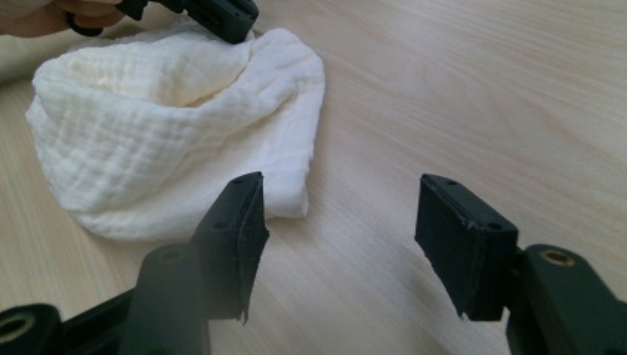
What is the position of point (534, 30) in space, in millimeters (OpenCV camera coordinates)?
(127, -84, 181)

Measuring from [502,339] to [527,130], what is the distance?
9.4cm

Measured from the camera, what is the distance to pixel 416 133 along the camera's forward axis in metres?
0.16

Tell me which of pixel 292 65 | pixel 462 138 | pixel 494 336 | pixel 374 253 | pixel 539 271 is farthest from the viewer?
pixel 292 65

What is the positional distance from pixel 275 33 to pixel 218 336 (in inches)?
7.18

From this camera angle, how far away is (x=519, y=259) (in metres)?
0.07

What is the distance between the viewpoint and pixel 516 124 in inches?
5.97

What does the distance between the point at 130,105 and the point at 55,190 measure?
6.4 centimetres

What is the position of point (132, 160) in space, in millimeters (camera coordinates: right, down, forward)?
(-74, -7, 132)

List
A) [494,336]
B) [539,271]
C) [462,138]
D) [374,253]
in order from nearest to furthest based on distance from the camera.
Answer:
1. [539,271]
2. [494,336]
3. [374,253]
4. [462,138]

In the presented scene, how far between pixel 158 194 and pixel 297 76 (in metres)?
0.10

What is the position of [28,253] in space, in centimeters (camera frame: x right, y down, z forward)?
(-15.2, 4.0, 17.1)

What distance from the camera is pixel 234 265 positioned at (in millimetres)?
70

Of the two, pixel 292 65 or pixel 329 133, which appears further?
pixel 292 65

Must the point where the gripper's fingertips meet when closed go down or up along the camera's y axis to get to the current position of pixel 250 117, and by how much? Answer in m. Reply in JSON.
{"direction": "up", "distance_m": 0.039}

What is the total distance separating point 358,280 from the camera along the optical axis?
0.13 metres

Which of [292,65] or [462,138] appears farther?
[292,65]

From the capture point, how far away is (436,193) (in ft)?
0.29

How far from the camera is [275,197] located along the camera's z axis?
0.13 meters

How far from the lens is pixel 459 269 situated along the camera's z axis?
7.9 centimetres

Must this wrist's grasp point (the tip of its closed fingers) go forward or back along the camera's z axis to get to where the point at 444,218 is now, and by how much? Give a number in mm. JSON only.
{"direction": "back", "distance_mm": 28}

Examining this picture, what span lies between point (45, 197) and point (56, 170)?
0.215 ft

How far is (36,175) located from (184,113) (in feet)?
0.47

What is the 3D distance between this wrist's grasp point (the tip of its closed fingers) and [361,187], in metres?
0.04

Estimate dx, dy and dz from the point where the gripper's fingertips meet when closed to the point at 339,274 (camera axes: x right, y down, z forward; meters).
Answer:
(0.002, 0.031, 0.019)

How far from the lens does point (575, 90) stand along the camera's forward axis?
15.5 cm

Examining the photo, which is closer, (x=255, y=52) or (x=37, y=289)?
(x=37, y=289)
